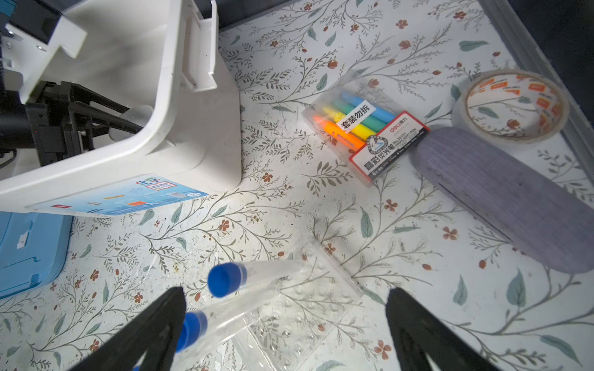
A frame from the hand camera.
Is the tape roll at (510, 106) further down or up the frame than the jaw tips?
The tape roll at (510, 106) is further up in the frame.

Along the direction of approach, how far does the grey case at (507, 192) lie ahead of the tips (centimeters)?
The remaining forward travel before the fingers are even with the grey case at (507, 192) is 10.0 cm.

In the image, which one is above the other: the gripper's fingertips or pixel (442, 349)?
The gripper's fingertips appear above pixel (442, 349) in the image.

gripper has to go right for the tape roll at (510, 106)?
Yep.

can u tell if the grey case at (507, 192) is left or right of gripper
To bring the tool in line with the grey case at (507, 192), nudge it right.

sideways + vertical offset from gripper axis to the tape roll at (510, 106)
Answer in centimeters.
In gripper coordinates, pointing the fingers straight at the tape roll at (510, 106) calls for a shift of 26.8 cm right and 5.0 cm up.

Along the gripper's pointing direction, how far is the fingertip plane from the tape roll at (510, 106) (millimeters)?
In the gripper's forward direction, the gap from the tips to the tape roll at (510, 106) measures 191 mm.

